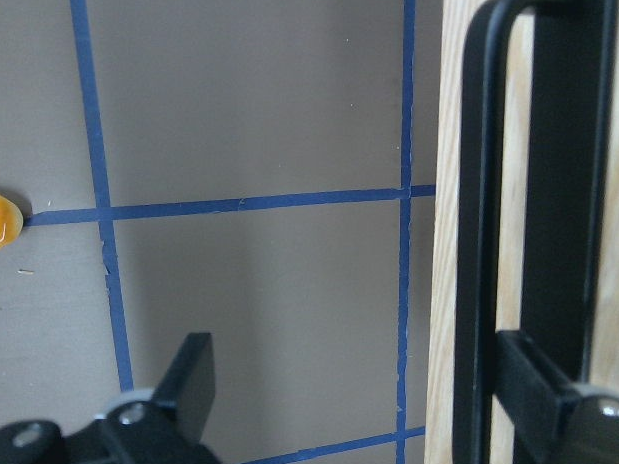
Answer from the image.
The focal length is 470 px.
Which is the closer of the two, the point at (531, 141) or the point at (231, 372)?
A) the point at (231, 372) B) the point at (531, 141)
B

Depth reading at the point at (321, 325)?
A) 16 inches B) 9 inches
A

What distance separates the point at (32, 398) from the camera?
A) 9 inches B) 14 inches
B

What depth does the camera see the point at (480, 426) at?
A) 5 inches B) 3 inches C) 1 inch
A

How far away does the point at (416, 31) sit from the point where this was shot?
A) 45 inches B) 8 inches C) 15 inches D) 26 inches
C

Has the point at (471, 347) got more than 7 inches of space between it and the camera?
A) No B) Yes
A

